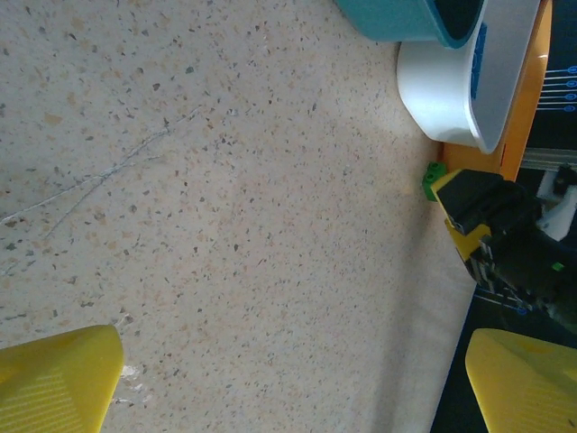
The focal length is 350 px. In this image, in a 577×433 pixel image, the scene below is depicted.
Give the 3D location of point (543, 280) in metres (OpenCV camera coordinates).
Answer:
(0.212, 0.053, 0.288)

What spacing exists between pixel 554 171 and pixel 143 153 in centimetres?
37.3

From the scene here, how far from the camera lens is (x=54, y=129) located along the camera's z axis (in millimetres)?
125

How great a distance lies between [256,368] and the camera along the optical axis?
0.790ft

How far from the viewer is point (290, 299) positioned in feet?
0.836

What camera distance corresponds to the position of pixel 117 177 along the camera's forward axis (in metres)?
0.145

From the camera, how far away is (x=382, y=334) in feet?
1.328

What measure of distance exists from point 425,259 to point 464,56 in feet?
0.937

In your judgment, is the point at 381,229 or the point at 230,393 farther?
the point at 381,229

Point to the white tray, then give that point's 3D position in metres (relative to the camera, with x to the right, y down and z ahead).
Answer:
(446, 91), at (0.123, -0.097, 0.271)

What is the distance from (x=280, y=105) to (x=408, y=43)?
0.148 meters

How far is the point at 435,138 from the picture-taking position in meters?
0.359

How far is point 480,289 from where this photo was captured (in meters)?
0.811

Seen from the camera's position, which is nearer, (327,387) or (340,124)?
(340,124)

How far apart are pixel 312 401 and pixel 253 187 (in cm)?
21.5

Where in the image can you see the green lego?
(433,178)

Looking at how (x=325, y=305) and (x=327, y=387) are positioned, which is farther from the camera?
(x=327, y=387)

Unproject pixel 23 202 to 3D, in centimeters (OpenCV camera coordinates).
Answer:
(-9.3, -0.5, 12.2)

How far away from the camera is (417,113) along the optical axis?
1.043 ft
